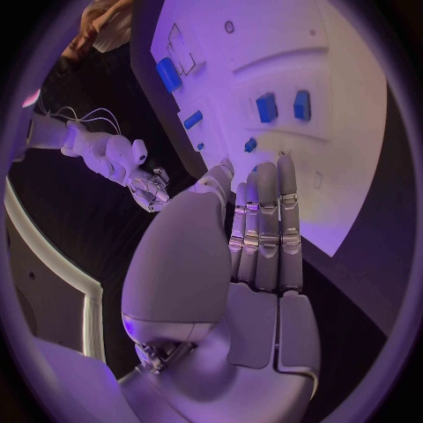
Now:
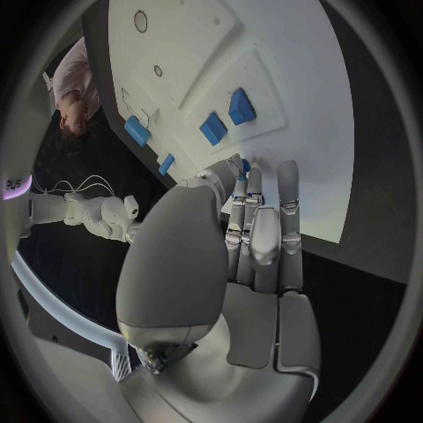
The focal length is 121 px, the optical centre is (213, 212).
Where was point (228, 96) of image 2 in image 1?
[293, 90]
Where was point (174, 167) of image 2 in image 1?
[198, 127]
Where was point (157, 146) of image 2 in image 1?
[184, 99]
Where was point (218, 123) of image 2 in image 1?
[272, 105]
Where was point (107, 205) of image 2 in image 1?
[114, 143]
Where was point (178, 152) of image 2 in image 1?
[209, 113]
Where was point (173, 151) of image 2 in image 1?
[203, 110]
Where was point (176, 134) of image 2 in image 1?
[216, 94]
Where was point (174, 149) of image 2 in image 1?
[206, 109]
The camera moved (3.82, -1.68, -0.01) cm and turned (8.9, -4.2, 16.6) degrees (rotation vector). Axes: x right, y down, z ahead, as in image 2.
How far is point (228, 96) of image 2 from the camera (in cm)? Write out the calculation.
Match in image 1: (293, 90)
Lens distortion: too large to triangulate
Depth ≈ 8.1 cm
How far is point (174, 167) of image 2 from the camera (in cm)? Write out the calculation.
Match in image 1: (198, 127)
Lens distortion: too large to triangulate
Depth ≈ 28.4 cm
